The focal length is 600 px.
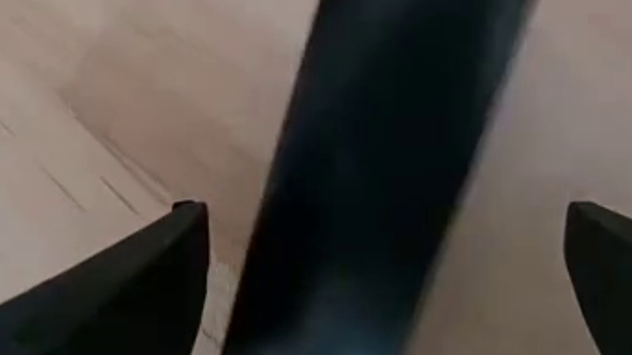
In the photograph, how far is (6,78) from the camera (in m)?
0.155

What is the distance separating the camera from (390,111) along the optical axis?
85mm

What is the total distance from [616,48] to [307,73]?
0.077 m

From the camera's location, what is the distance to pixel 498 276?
13.5 centimetres

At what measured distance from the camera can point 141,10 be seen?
147 mm

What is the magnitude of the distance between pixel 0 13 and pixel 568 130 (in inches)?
5.64

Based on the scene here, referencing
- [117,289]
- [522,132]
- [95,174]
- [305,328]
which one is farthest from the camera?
[95,174]

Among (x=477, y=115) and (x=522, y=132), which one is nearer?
(x=477, y=115)

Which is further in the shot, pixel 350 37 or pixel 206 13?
pixel 206 13

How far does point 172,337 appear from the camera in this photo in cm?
9.1

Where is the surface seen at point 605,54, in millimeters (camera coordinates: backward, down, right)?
(-127, -27, 64)

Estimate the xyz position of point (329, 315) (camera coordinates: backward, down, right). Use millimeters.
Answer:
(-95, 21, 2)

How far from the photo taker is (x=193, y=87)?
0.478ft

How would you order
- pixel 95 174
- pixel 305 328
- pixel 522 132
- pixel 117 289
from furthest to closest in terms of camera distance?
pixel 95 174 > pixel 522 132 > pixel 305 328 > pixel 117 289

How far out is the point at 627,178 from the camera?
128 mm

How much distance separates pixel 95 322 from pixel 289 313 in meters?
0.036

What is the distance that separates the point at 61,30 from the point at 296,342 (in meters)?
0.103

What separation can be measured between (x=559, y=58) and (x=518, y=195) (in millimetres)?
32

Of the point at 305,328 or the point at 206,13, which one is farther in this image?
the point at 206,13

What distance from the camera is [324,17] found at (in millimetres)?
89

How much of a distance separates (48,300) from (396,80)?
5.2cm

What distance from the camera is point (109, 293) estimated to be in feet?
0.238

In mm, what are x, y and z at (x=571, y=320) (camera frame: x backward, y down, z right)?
(-133, 32, 57)
